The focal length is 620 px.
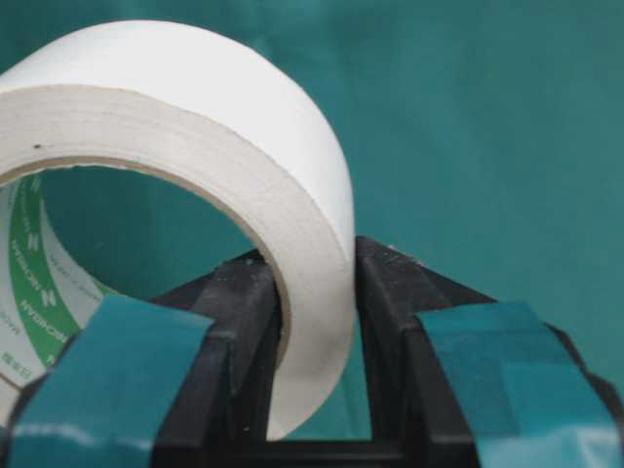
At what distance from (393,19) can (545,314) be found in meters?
0.18

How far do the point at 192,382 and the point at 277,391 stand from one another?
77 mm

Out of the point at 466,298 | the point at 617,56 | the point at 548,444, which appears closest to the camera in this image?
the point at 548,444

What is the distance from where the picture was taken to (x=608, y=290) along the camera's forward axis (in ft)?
1.05

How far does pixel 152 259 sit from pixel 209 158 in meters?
0.27

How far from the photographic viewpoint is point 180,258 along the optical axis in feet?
1.21

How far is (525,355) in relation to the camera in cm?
8.2

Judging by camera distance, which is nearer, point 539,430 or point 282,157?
point 539,430

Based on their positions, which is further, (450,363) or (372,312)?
(372,312)

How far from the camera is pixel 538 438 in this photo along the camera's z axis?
6.8 centimetres

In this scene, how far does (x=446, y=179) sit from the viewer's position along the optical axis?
33.5 centimetres

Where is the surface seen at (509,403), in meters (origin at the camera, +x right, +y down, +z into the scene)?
(0.025, 0.020, 0.073)

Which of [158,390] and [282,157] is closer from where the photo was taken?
[158,390]

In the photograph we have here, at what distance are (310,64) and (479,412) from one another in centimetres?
29.6

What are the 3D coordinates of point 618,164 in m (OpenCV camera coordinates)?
(0.163, -0.034, 0.315)

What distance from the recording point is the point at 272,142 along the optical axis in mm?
118

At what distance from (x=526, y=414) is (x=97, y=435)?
0.159 feet

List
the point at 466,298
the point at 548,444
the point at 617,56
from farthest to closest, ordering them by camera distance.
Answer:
the point at 617,56
the point at 466,298
the point at 548,444

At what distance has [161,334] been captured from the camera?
0.09m

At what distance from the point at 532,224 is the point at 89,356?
289 mm

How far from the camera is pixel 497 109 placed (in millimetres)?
326

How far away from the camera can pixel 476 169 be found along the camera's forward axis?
0.33 m

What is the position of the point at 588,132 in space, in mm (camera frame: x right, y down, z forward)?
(148, -50, 318)
